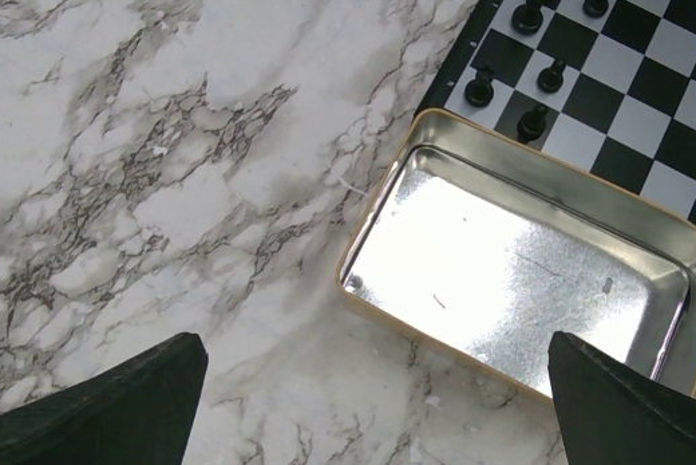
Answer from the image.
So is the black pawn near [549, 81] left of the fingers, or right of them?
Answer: Right
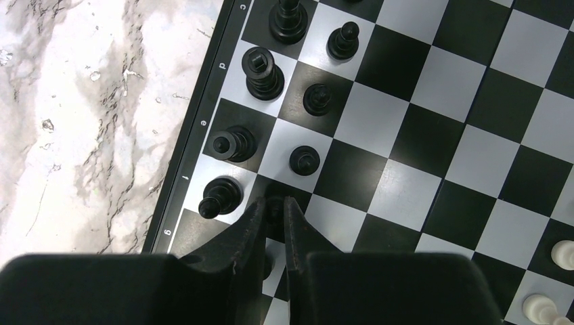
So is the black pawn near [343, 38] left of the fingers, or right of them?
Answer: Right
